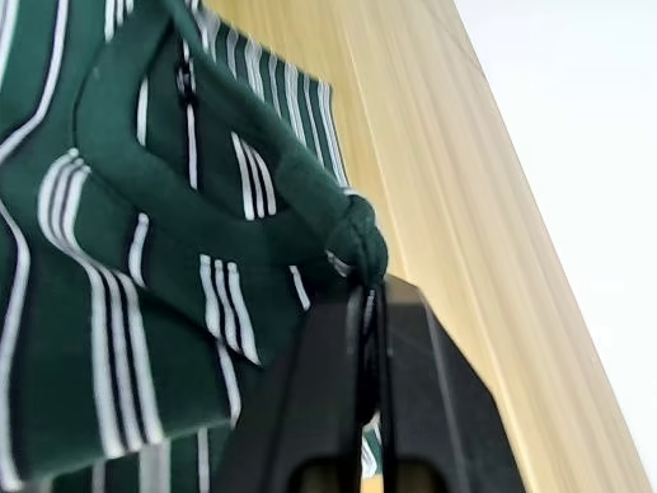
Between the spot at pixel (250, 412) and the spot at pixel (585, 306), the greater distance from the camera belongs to the spot at pixel (585, 306).
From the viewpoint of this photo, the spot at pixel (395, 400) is 60mm away.
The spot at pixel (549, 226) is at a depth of 624mm.
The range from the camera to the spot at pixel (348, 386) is 62mm.
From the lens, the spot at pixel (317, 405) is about 60mm away.
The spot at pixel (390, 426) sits 58mm from the camera.
